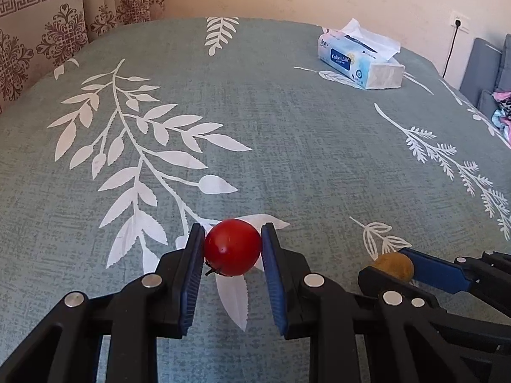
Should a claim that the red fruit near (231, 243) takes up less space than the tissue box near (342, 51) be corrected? no
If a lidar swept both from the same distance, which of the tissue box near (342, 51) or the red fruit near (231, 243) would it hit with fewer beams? the red fruit
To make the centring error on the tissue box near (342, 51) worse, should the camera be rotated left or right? left
